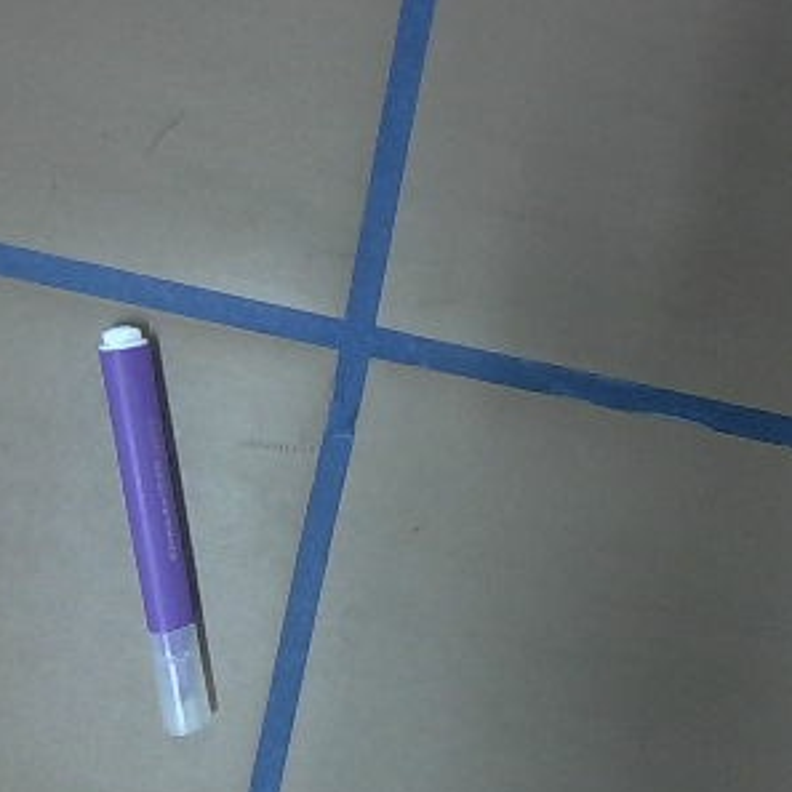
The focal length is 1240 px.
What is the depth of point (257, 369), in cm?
40.0
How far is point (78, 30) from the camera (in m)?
0.379
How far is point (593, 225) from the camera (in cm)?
39.9
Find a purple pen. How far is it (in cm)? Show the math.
Pixel: (126, 350)
Edge pixels: (122, 325), (194, 733)
Apparent size = sqrt((194 - 122)^2 + (733 - 325)^2) = 414 px
Real size: about 13.6 cm
Depth = focal length * real size / apparent size = 1240 * 13.6 / 414 = 40.7 cm
